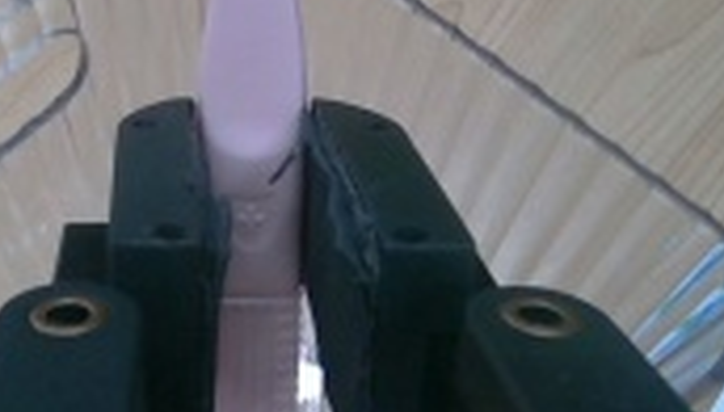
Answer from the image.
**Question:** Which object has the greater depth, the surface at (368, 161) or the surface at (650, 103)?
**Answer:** The surface at (650, 103).

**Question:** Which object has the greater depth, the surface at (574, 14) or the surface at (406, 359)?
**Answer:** The surface at (574, 14).

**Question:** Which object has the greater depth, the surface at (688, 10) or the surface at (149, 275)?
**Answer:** The surface at (688, 10).

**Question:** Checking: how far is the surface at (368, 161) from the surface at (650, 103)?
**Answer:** 18.1cm.

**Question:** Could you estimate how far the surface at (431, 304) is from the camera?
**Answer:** 8.4cm.

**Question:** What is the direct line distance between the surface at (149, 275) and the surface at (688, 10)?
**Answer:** 23.7cm.

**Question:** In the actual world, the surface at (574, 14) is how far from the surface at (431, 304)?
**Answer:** 20.9cm.

